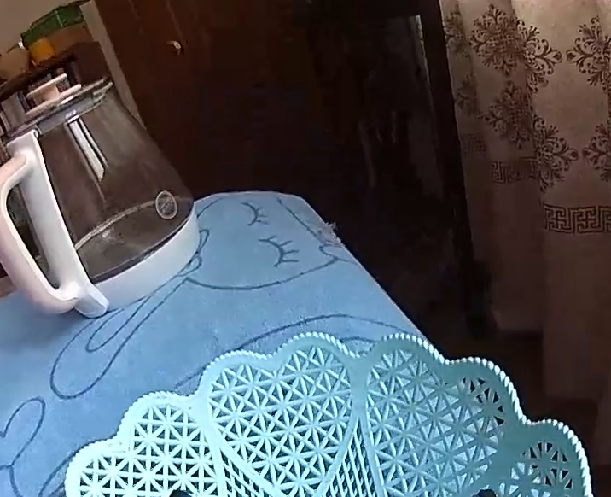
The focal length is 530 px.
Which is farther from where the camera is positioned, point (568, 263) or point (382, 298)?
point (568, 263)

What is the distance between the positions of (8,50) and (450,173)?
157.1cm

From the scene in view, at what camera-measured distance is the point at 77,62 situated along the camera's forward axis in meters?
1.645

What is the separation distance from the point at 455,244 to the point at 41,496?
3.583 feet

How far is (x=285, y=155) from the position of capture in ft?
6.665

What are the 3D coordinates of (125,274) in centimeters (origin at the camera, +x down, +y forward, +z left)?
(1.7, 42.7, 15.2)

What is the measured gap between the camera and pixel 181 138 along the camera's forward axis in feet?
6.467

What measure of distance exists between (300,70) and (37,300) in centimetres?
170.2

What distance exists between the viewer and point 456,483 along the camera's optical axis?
17.7cm

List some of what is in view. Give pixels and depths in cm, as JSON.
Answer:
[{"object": "basket", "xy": [334, 424], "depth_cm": 21.6}]

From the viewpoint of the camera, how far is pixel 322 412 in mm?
219

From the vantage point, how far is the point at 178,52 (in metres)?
1.843

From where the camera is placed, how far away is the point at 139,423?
8.48 inches

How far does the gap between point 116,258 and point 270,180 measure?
1.662m

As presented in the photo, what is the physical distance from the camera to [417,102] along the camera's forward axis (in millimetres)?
1160

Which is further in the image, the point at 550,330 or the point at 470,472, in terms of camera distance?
the point at 550,330

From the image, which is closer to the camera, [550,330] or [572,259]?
[572,259]

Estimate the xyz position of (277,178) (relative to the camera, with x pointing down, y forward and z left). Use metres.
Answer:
(-0.277, 2.063, 0.109)
